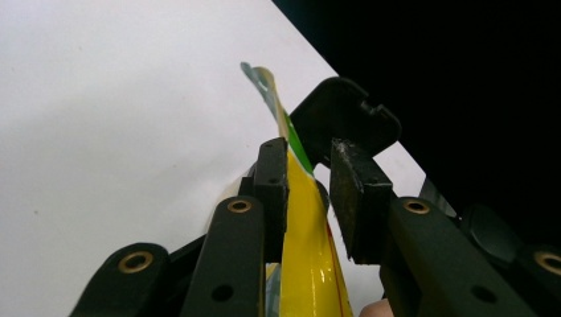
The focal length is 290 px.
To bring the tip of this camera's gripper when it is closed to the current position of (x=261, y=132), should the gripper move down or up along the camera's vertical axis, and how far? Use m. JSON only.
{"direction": "up", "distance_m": 0.033}

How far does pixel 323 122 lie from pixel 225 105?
0.500ft

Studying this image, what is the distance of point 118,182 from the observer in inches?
9.60

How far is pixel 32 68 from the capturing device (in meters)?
0.244

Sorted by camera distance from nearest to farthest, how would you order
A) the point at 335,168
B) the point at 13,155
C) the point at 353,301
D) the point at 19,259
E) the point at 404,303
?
the point at 404,303, the point at 335,168, the point at 19,259, the point at 13,155, the point at 353,301

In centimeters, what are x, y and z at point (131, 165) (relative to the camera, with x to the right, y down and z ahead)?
(-13.2, 0.6, 25.4)

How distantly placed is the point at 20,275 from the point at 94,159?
94 millimetres

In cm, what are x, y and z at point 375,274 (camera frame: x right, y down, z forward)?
(11.5, 14.1, 34.9)

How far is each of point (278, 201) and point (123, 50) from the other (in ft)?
0.967

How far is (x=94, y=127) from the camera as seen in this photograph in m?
0.251

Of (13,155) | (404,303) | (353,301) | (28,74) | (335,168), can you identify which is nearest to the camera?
(404,303)

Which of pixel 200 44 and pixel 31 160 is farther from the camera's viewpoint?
pixel 200 44

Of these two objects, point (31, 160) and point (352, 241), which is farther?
point (31, 160)

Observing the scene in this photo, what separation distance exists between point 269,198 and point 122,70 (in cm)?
27.5

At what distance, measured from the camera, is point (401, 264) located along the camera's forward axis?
7.4 centimetres

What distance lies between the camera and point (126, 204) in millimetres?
241

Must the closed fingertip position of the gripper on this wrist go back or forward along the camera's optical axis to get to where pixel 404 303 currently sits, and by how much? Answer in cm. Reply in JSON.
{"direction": "back", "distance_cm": 4.3}

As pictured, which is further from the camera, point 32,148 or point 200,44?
point 200,44

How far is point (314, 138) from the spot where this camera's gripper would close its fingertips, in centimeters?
12.4

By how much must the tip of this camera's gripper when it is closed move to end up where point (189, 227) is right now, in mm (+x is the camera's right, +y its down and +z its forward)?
(-92, 61, 148)

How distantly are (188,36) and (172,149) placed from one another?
0.504 ft

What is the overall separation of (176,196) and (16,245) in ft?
0.368

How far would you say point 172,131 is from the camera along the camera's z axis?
287mm

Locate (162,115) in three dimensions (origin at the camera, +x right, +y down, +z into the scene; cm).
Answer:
(-11.9, -4.4, 28.8)

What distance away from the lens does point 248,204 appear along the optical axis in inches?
2.96

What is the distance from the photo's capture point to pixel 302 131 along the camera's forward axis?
0.758 ft

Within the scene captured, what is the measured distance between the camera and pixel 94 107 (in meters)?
0.257
